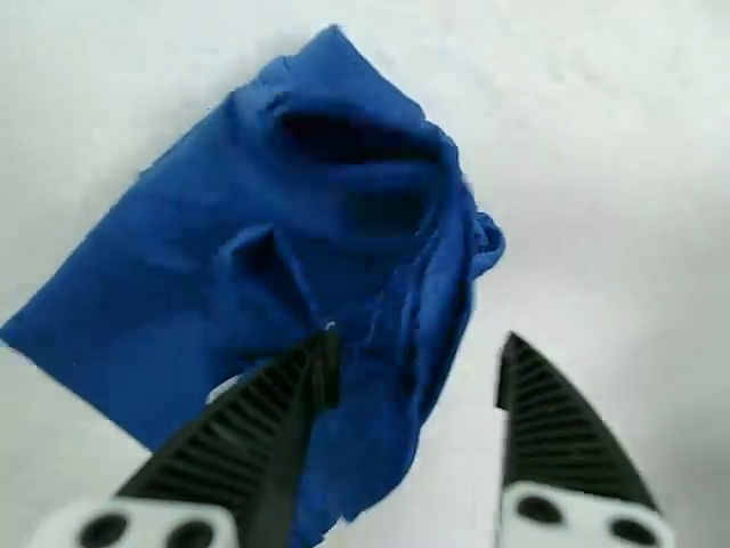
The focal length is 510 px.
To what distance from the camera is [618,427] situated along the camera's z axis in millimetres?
217

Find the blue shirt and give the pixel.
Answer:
(264, 228)

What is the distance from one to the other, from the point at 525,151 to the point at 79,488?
0.784ft

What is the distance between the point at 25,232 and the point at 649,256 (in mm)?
233

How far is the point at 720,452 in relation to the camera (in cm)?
22.0

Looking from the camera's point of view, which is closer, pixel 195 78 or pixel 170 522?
pixel 170 522

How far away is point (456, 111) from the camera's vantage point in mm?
175

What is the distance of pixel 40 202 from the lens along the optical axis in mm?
189

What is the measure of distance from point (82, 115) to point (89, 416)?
12.5 cm

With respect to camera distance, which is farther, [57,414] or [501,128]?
[57,414]

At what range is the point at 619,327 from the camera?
0.660ft

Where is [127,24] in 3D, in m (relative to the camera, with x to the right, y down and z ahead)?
(-0.077, -0.080, 0.167)

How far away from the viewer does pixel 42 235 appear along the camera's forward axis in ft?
0.637

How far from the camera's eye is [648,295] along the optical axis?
0.645ft

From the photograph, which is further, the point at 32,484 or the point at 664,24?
the point at 32,484

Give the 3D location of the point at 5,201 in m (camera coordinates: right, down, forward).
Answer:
(-0.132, -0.027, 0.190)

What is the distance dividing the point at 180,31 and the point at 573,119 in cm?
13.3

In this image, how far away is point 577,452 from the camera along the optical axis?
0.087 metres
